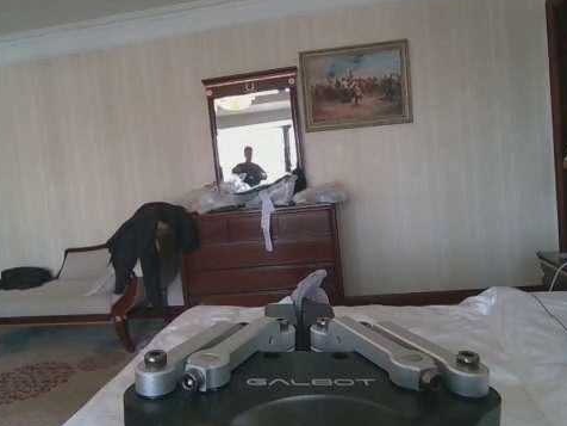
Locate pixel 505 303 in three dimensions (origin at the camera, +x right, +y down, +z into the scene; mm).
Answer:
(697, 285, 1479)

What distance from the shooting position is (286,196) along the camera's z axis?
330.4 cm

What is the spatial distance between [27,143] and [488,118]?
381.6 centimetres

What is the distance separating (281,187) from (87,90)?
1962mm

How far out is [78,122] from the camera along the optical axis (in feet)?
12.914

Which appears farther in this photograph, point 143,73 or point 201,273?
point 143,73

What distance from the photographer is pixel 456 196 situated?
3546mm

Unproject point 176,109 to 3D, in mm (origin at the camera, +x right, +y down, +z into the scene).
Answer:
(-875, -851, 3792)

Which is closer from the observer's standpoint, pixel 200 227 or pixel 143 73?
pixel 200 227

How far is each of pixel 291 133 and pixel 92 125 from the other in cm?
172.0

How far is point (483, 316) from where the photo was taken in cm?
159.2

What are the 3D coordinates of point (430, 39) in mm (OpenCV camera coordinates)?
(1091, -1283, 3451)

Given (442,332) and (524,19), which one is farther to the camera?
(524,19)

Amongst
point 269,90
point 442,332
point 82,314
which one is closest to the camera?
point 442,332

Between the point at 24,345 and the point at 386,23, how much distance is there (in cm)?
369.1

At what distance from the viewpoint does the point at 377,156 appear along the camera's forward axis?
3.602 metres

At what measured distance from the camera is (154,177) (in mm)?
3884

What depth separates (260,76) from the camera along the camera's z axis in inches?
141.40

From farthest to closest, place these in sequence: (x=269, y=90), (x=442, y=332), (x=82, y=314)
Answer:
(x=269, y=90) > (x=82, y=314) > (x=442, y=332)

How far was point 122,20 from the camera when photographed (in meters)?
3.765

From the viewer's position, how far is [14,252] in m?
4.159

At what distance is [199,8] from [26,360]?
293.4 centimetres

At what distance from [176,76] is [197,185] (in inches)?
35.48
